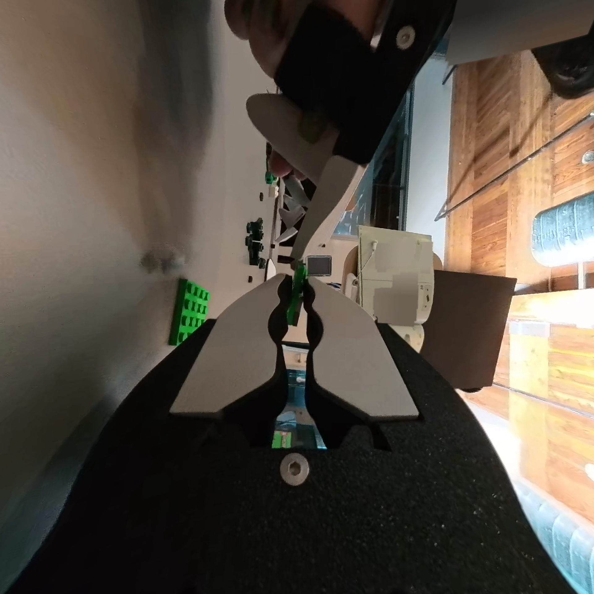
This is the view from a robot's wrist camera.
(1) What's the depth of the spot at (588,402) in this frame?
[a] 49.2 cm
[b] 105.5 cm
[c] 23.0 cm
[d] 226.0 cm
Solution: [d]
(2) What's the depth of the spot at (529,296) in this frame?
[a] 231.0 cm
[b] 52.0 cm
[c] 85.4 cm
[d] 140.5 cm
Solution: [a]
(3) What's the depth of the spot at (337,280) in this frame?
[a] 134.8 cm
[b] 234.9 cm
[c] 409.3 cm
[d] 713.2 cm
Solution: [c]
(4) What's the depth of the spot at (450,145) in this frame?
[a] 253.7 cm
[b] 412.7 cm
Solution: [b]
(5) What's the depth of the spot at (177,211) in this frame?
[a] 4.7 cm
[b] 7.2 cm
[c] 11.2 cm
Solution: [c]
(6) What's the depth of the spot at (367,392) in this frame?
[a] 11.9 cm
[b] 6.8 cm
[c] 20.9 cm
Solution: [b]
